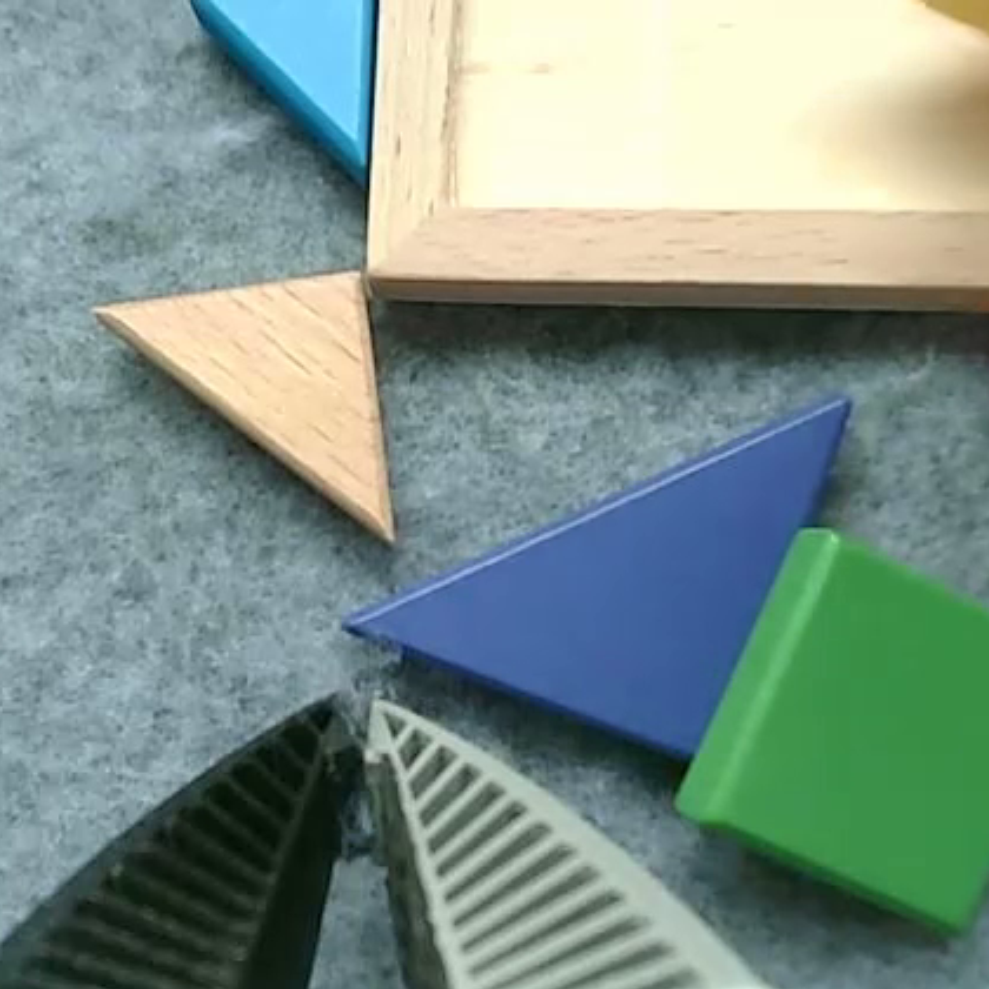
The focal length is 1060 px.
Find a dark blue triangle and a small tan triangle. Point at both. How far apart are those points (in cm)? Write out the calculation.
Dark blue triangle: pixel (615, 618), depth: about 12.6 cm
Small tan triangle: pixel (274, 354), depth: about 13.3 cm
Offset across the image: about 5.3 cm
Depth offset = 13.3 - 12.6 = 0.7 cm
Distance = sqrt(offset across the image^2 + depth offset^2) = sqrt(5.3^2 + 0.7^2) = 5.3 cm
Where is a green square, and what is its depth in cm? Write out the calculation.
Location: (881, 728)
Edges: (817, 873), (947, 589)
Span in pixels = sqrt((947 - 817)^2 + (873 - 589)^2) = 312 px
Physical span: about 3.5 cm
Distance = focal length * physical span / span in pixels = 1060 * 3.5 / 312 = 11.9 cm
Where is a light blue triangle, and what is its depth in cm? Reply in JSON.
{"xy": [307, 48], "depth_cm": 13.6}
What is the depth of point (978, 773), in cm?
12.0
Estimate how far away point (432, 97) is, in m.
0.13
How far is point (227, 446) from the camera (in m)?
0.14
